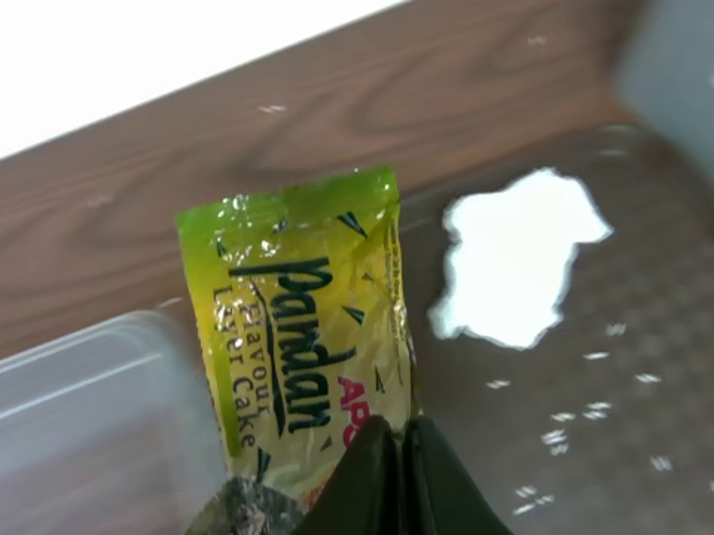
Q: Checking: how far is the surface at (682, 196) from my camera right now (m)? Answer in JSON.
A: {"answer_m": 0.294}
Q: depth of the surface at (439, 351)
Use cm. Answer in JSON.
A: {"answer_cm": 27.1}
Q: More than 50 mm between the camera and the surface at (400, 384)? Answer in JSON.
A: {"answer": true}
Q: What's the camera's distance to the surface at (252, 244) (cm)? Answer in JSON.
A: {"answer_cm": 11.3}
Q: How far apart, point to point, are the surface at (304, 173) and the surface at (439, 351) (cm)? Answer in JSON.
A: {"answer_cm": 15.9}
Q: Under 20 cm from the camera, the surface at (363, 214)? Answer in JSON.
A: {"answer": true}
